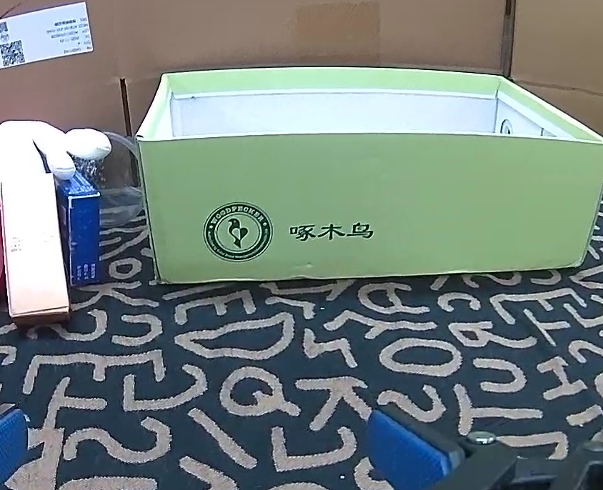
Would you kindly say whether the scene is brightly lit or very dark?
Brightly lit
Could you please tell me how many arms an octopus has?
An octopus has eight arms.
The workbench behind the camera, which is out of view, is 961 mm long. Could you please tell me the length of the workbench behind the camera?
961 mm
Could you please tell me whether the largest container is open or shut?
Open
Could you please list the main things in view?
Boxes, a patterned cloth, a white rounded object, brown cardboard and gripper parts
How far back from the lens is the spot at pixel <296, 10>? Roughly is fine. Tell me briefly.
Somewhere near 389 mm.
